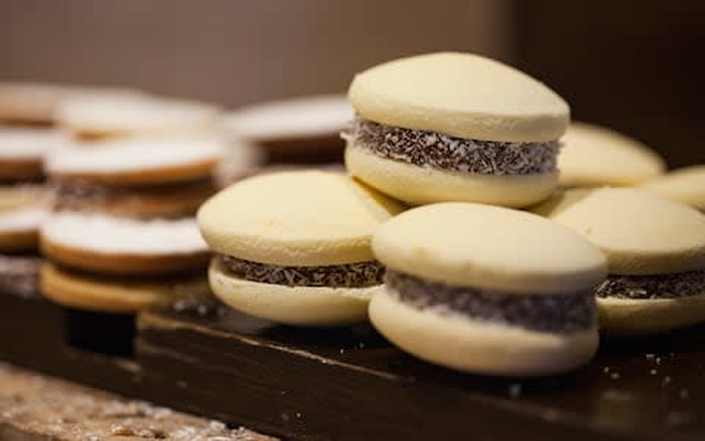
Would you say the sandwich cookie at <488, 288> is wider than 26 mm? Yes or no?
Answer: yes
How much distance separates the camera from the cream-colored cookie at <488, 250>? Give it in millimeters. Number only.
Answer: 440
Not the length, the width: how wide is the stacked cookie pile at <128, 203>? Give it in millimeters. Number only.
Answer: 49
